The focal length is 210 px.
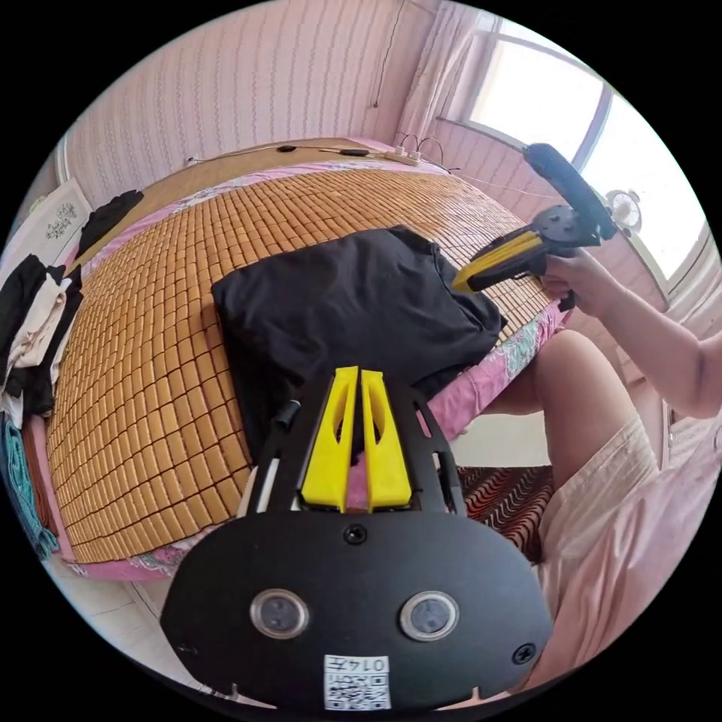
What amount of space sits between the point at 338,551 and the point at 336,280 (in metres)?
0.292

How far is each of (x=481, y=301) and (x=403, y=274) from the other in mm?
160

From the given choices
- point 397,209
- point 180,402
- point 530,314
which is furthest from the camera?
point 397,209

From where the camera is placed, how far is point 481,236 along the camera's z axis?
514 millimetres

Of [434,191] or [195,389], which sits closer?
[195,389]

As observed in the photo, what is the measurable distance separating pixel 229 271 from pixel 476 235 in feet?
2.141

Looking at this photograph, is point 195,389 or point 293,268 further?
point 293,268

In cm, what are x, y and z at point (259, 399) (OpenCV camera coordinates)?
(-12.2, 3.6, 23.0)

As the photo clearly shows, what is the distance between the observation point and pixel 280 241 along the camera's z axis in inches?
14.67

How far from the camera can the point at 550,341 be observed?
1.274 feet

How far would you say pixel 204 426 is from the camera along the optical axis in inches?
8.34

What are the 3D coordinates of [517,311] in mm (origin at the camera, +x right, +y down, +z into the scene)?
(337, -126, 386)

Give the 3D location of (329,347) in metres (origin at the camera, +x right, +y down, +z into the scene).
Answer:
(-0.041, -0.025, 0.251)

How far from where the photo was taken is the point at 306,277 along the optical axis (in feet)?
0.909

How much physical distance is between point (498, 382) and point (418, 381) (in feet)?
0.563

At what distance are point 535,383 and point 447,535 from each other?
498 mm

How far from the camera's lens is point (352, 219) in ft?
1.445

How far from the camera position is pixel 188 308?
0.905 feet

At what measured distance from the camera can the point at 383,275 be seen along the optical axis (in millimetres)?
302

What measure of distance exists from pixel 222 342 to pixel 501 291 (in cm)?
55.3

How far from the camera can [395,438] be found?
80mm

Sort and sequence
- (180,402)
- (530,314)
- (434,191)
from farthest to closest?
(434,191) → (530,314) → (180,402)

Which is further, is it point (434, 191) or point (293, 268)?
point (434, 191)
